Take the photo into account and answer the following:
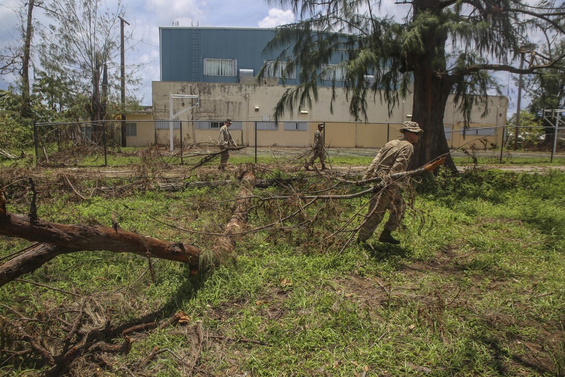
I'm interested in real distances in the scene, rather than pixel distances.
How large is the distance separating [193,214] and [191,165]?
504 centimetres

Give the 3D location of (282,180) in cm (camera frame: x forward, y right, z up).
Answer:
(834, 1, 18)

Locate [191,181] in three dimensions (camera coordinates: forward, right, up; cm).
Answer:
(926, -223, 18)

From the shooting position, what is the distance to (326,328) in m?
3.13

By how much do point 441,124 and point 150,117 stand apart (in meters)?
20.8

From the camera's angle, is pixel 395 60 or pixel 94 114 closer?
pixel 395 60

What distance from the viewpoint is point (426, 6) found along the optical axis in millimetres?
9508

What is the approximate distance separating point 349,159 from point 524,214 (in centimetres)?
970

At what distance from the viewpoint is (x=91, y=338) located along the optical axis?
119 inches

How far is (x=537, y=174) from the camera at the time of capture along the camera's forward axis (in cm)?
1083

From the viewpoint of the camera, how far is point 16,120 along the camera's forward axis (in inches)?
790

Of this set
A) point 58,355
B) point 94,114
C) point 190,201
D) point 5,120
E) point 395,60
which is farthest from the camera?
point 94,114

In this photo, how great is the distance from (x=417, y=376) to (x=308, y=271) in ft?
5.78

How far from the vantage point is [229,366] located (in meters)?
2.77

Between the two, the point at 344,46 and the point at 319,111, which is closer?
the point at 344,46

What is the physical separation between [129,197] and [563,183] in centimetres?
1037

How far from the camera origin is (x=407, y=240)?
17.7 feet

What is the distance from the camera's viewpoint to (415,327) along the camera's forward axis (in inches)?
126

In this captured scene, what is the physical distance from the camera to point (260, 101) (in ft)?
84.6

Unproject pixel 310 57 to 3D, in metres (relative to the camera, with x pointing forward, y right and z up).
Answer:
(9.69, 0.72, 3.34)

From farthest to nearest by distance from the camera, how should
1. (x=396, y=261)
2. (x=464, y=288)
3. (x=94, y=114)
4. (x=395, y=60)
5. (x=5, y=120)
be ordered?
1. (x=94, y=114)
2. (x=5, y=120)
3. (x=395, y=60)
4. (x=396, y=261)
5. (x=464, y=288)

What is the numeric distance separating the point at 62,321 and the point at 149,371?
35.6 inches

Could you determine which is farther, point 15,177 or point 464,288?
point 15,177
